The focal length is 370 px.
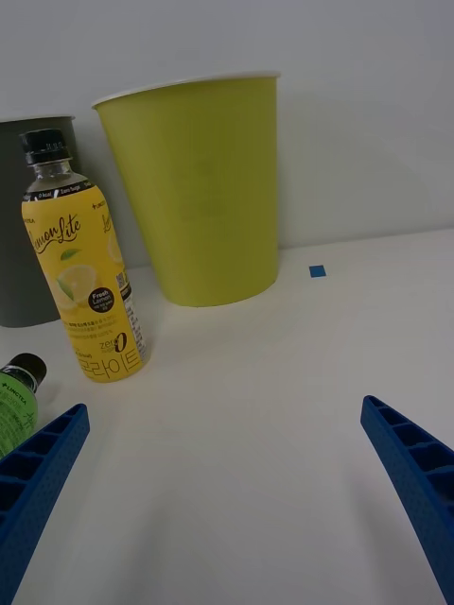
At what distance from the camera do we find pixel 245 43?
46.4cm

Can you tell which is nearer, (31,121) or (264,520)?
(264,520)

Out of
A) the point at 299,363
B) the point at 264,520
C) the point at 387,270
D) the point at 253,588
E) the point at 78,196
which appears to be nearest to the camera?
the point at 253,588

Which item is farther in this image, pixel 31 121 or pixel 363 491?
pixel 31 121

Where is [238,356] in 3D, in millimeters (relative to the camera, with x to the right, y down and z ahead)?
(12, 49, 339)

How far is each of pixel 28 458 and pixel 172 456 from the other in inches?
5.69

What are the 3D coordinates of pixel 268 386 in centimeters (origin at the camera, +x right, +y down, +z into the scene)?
(3.4, 6.6, 29.6)

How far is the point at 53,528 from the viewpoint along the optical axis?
0.211 meters

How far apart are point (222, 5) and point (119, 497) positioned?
53.6 centimetres

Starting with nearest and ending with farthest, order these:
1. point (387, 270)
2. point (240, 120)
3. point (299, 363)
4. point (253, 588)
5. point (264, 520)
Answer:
point (253, 588), point (264, 520), point (299, 363), point (240, 120), point (387, 270)

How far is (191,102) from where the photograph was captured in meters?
0.325

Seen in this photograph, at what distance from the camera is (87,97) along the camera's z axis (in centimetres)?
50.0

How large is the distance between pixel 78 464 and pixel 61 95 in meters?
0.480

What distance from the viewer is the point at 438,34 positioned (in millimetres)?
453

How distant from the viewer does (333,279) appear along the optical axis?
1.489ft

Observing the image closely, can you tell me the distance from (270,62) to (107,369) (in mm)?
428

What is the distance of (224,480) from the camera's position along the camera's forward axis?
0.732 ft

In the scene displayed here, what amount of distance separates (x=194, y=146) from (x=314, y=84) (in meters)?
0.243

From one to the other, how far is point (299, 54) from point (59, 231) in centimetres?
39.4

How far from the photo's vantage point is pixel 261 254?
43.2 centimetres

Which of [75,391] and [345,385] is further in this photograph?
[75,391]

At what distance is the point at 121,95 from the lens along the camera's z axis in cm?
33.0

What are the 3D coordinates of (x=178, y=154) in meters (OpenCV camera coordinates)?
(-0.045, -0.141, 0.351)
